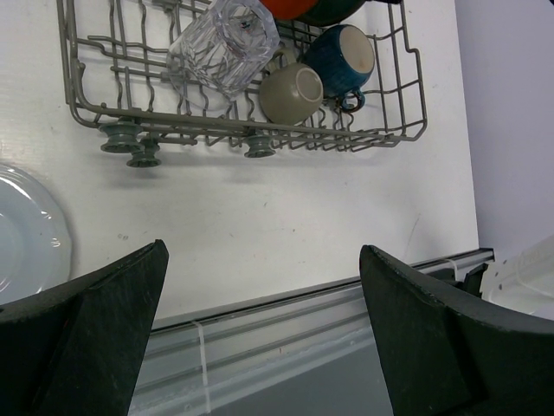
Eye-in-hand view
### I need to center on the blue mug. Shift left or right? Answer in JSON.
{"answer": "right"}

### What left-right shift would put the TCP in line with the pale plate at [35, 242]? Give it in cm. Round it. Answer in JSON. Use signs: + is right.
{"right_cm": -19}

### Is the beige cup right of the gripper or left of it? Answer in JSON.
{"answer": "right"}

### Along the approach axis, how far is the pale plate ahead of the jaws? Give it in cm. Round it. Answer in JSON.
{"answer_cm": 7}

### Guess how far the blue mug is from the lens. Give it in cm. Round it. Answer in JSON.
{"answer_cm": 41}

